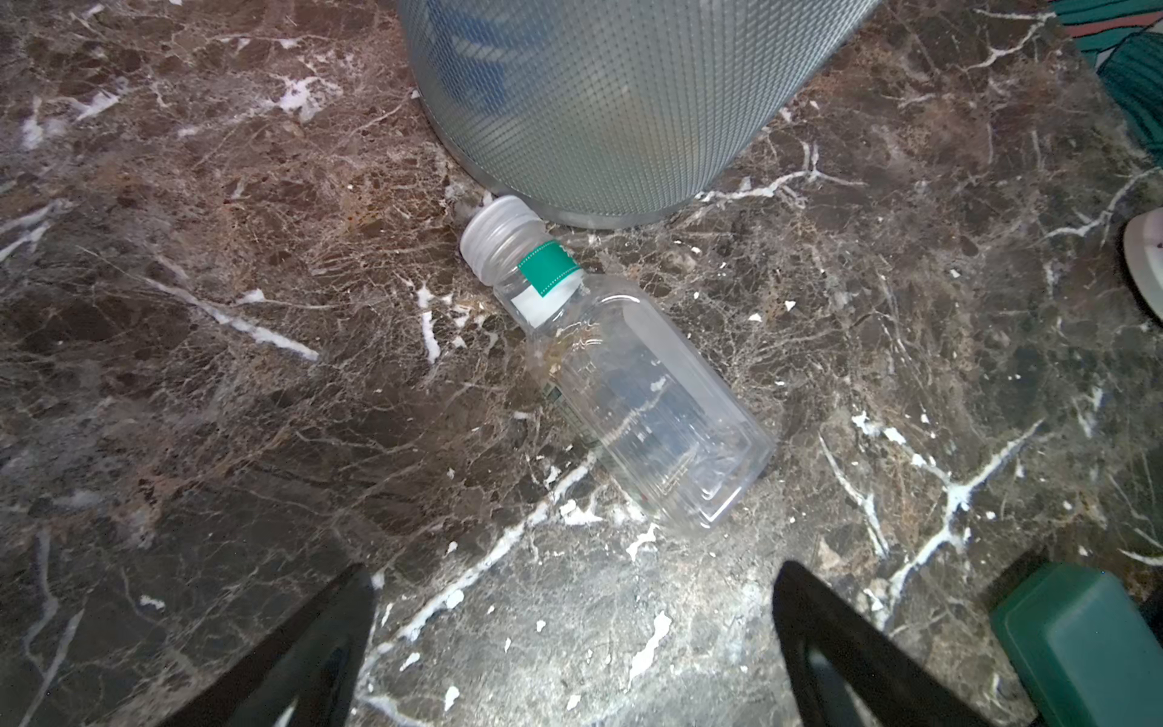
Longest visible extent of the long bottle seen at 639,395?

around 6.3in

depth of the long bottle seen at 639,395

around 6.6in

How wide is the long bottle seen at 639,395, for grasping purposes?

around 2.3in

